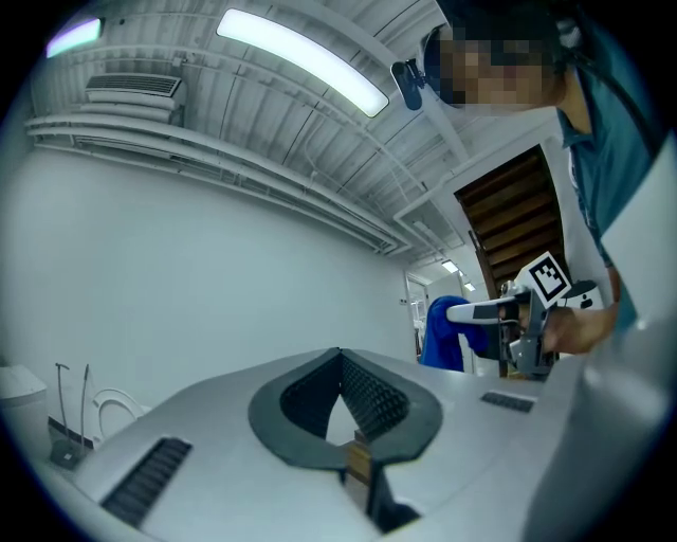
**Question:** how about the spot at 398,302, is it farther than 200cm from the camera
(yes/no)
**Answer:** Yes.

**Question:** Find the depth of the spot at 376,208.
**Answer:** Roughly 210cm.

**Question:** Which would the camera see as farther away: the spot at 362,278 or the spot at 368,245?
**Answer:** The spot at 368,245.

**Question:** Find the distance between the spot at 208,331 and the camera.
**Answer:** Roughly 96cm.

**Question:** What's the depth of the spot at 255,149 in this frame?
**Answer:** Roughly 129cm.

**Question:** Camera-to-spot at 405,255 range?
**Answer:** Roughly 316cm.

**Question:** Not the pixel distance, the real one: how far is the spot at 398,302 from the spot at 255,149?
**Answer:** Roughly 279cm.

